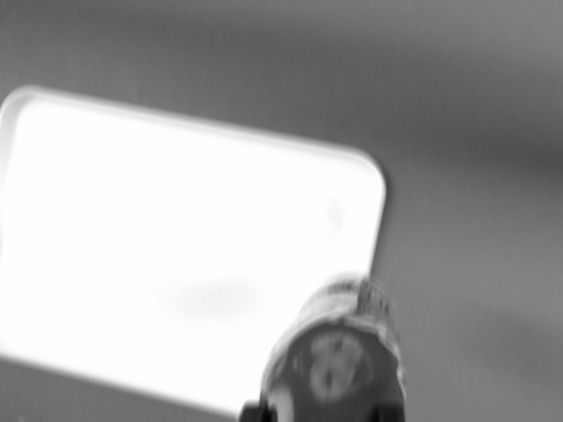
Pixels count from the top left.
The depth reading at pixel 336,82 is 46.7cm.
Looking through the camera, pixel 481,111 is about 44.0cm away.
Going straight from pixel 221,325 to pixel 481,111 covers 30.1cm.
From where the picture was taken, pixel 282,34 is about 47.7cm away.
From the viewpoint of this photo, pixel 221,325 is 49.4cm away.
